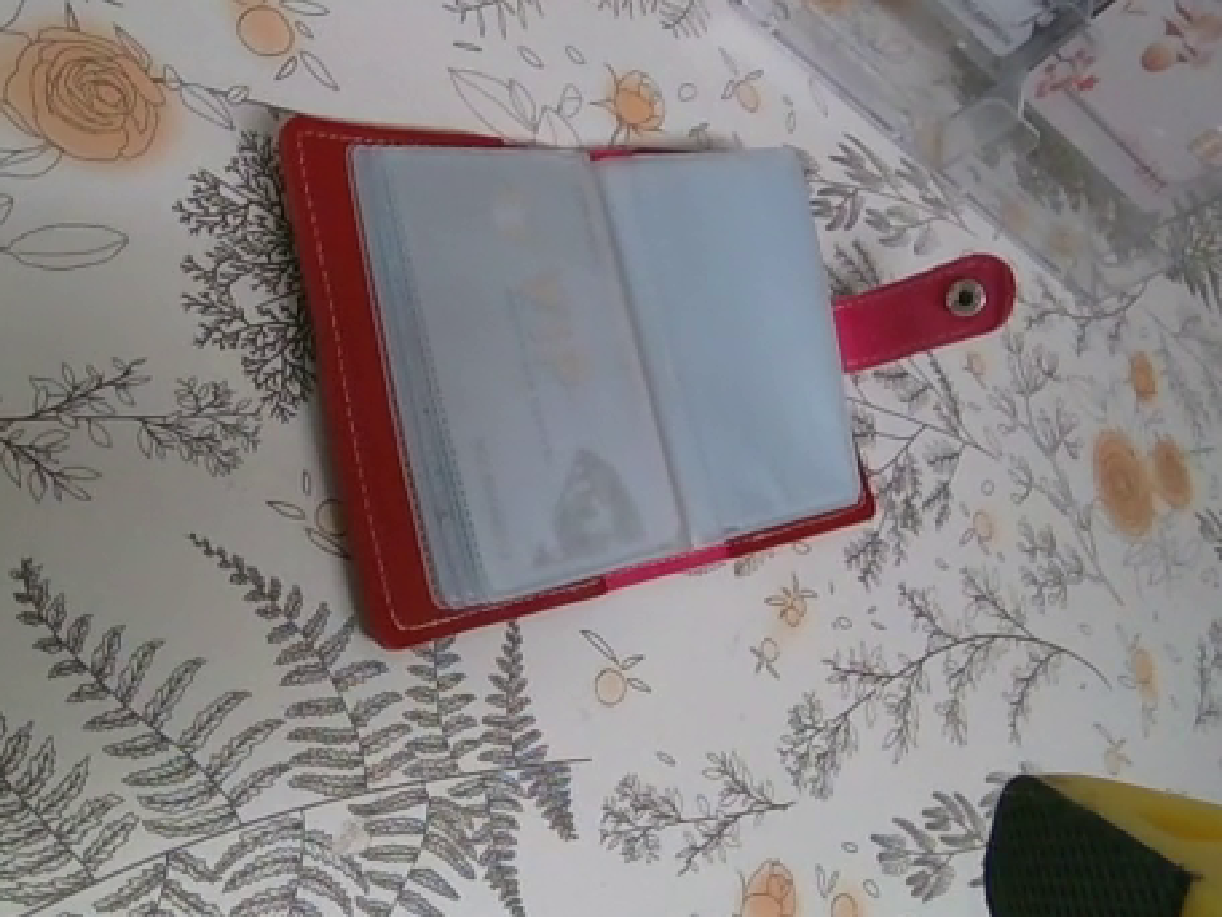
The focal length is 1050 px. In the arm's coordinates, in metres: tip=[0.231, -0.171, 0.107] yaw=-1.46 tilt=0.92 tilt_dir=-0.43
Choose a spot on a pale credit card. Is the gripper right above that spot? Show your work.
Pale credit card: pixel (521, 352)
Where the gripper would land: (151, 807)
Error right in the image ≈ 0.067 m
Error up in the image ≈ 0.089 m
Image right, in the arm's axes = (cos(yaw), sin(yaw)) = (cos(-1.46), sin(-1.46)) = (0.111, -0.994)
Image up, in the arm's axes = (-sin(yaw), cos(yaw)) = (0.994, 0.111)
Move = error right × image right + error up × image up = 0.067 × (0.111, -0.994) + 0.089 × (0.994, 0.111) = (0.096, -0.057) m
New position = tip + move = (0.231, -0.171) + (0.096, -0.057) = (0.327, -0.228) m
Length of the move = √(0.096² + (-0.057)²) = 0.112 m
Lined up (within 0.02 m)? 0.112 ≥ 0.02, so no
